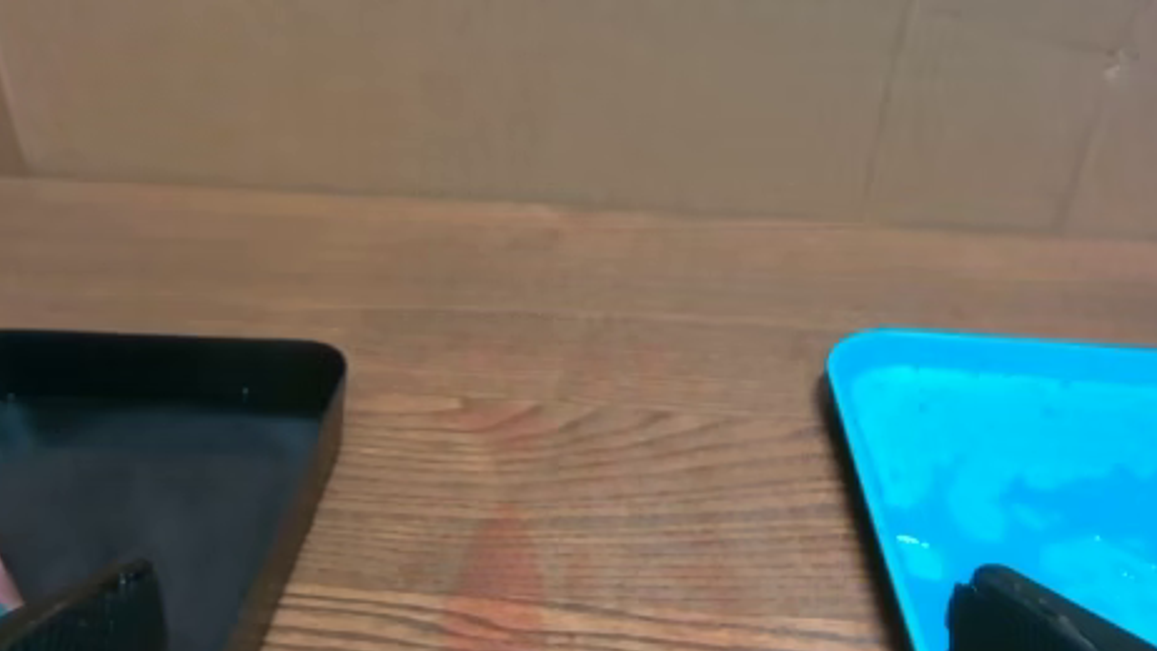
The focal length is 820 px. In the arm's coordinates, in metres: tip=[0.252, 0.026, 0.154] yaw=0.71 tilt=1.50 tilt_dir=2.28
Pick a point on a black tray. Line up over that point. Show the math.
Black tray: pixel (121, 446)
Spot straight below the gripper: below the picture
Offset right in the picture ≈ -0.189 m
Offset up in the picture ≈ 0.216 m
Picture right, in the arm's axes = (cos(yaw), sin(yaw)) = (cos(0.71), sin(0.71)) = (0.758, 0.652)
Picture up, in the arm's axes = (-sin(yaw), cos(yaw)) = (-0.652, 0.758)
Move = offset right × picture right + offset up × picture up = -0.189 × (0.758, 0.652) + 0.216 × (-0.652, 0.758) = (-0.284, 0.041) m
Target = tip + move = (0.252, 0.026) + (-0.284, 0.041) = (-0.032, 0.067) m
Distance to move = √((-0.284)² + 0.041²) = 0.287 m
Lined up to begin with (within 0.02 m)? 0.287 ≥ 0.02, so no
